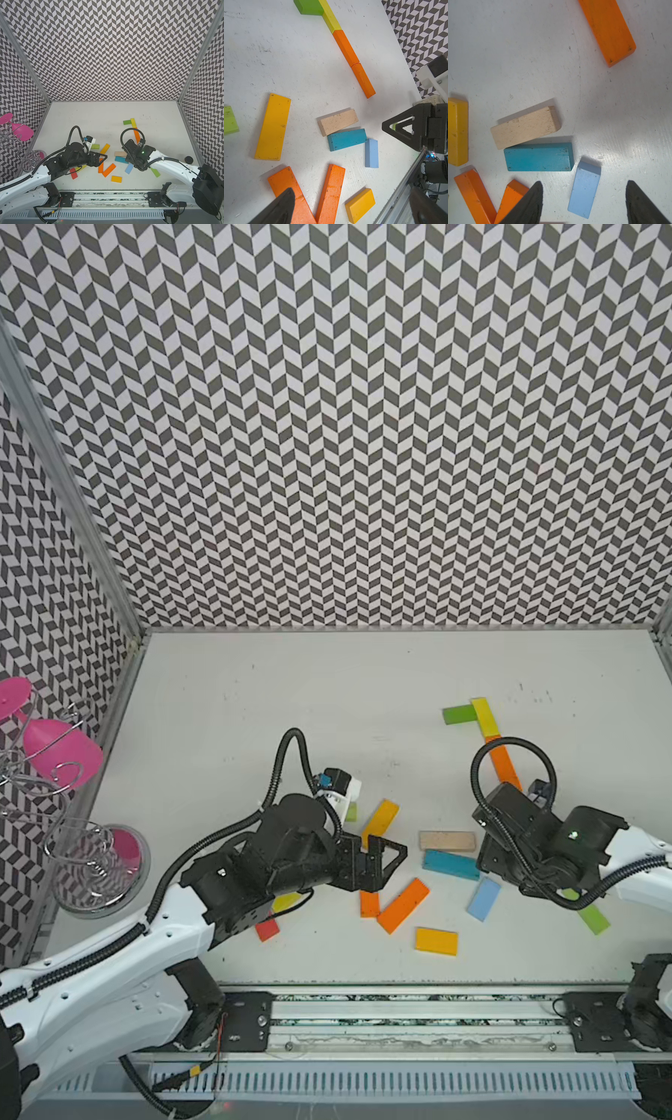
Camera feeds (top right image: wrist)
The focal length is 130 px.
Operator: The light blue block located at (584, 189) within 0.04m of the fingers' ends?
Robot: nope
